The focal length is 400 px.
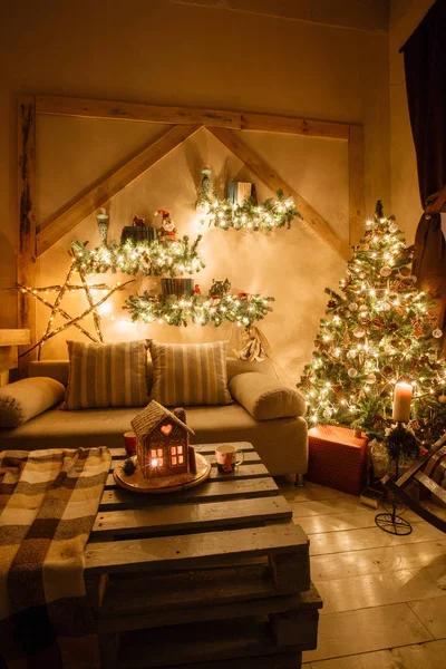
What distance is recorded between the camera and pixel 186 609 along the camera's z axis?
120 cm

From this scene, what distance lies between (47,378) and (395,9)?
4387 millimetres

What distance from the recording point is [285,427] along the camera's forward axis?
2.45m

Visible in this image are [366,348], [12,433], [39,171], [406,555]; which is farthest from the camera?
[39,171]

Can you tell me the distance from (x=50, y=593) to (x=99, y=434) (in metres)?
1.22

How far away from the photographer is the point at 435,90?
2861mm

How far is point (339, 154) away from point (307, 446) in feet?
8.94

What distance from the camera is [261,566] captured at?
137cm

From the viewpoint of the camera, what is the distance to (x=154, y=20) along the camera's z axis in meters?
3.38

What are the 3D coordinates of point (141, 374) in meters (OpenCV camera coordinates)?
(-0.57, 0.28, 2.79)

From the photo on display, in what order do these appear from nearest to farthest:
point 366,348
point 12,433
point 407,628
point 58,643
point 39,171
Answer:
1. point 58,643
2. point 407,628
3. point 12,433
4. point 366,348
5. point 39,171

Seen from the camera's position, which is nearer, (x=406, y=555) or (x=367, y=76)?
(x=406, y=555)

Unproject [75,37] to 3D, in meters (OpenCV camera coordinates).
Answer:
(-1.20, -2.42, 3.27)

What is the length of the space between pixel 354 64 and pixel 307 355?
2.74 meters

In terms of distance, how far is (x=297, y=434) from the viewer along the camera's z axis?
246cm

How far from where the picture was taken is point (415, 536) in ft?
6.57

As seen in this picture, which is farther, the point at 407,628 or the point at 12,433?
the point at 12,433

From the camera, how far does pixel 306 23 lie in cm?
362

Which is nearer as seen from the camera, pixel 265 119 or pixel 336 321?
pixel 336 321

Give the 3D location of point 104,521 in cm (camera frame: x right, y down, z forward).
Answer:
(-39, 62, 133)

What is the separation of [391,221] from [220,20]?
2.35 meters

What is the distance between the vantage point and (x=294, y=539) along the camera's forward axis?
1244 mm

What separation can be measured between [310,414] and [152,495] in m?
1.68
